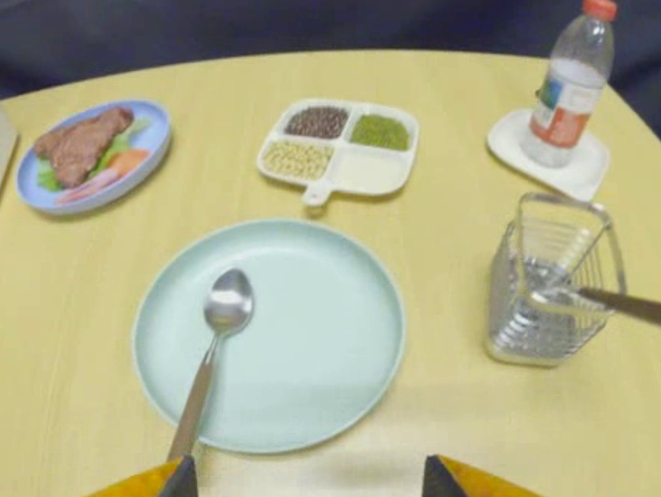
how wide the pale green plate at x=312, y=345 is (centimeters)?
20.6 centimeters

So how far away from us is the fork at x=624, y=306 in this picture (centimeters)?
21.3 centimeters

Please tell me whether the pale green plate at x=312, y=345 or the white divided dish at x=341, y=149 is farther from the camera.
the white divided dish

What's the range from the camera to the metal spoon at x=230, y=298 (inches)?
14.0 inches

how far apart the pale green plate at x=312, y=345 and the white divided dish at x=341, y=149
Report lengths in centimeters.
25.2 centimeters

